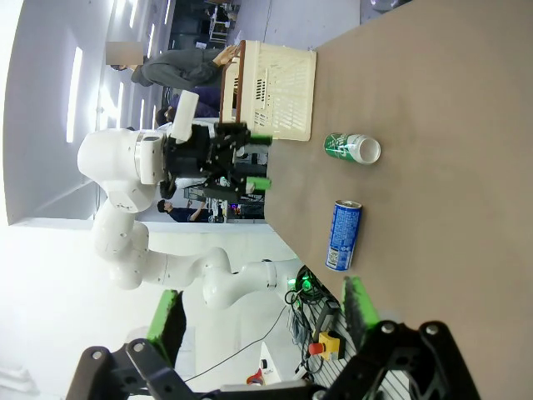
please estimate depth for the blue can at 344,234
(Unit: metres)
Maybe 0.550 m.

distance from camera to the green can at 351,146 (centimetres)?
I'd estimate 50.3 cm.

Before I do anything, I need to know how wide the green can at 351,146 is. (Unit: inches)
1.9 in

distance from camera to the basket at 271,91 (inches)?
Looks like 28.7 in.

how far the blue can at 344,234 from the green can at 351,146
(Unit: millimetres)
About 165 mm, straight-line.

